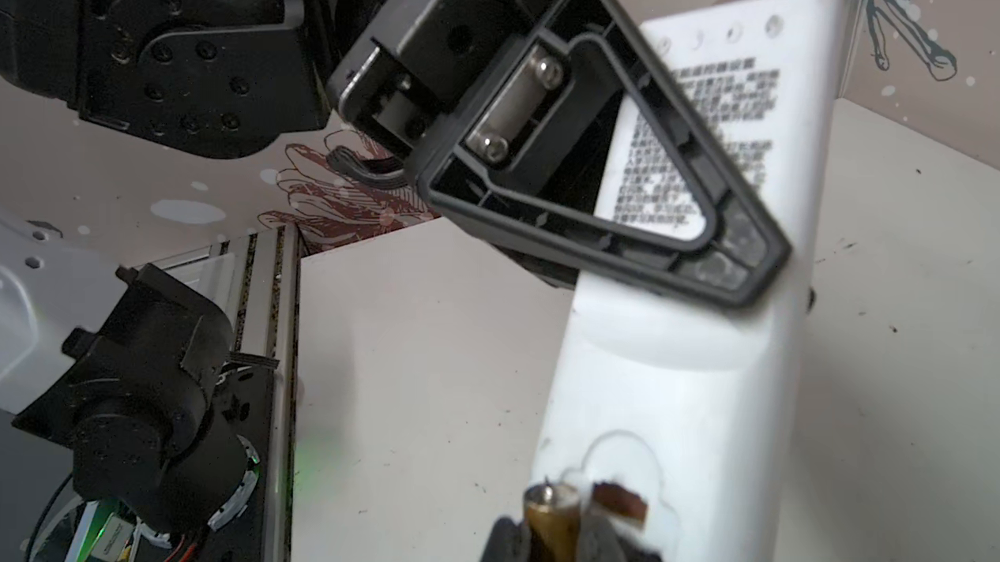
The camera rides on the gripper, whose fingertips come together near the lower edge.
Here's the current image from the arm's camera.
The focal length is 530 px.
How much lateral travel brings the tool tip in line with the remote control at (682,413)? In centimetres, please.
Right by 2.5 cm

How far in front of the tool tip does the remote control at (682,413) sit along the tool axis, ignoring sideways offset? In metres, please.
0.011 m

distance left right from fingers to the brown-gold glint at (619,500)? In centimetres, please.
Right by 1.4 cm

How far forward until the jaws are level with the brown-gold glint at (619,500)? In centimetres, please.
0.5 cm

